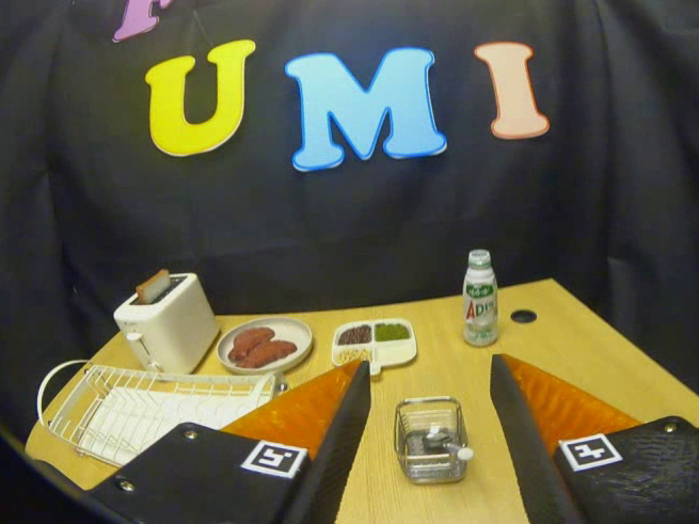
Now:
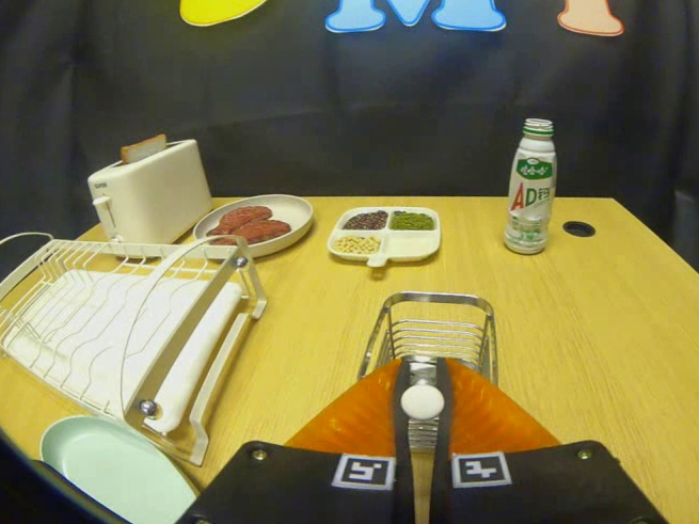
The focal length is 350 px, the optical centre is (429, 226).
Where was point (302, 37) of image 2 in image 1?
[272, 169]
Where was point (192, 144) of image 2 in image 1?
[194, 278]
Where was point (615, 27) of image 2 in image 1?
[542, 125]
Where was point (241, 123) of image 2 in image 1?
[230, 251]
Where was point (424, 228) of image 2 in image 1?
[402, 337]
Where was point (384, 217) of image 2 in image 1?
[369, 330]
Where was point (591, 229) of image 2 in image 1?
[534, 315]
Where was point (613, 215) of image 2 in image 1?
[552, 297]
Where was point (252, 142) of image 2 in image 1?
[242, 267]
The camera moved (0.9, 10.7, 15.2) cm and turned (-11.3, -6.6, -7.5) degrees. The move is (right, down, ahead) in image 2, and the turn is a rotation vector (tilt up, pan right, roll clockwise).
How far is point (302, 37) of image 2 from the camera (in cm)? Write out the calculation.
Same point in image 1: (272, 169)
Lens distortion: too large to triangulate
Depth ~ 55.6 cm
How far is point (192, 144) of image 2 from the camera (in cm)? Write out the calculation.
Same point in image 1: (194, 278)
Lens distortion: too large to triangulate
Depth ~ 51.3 cm
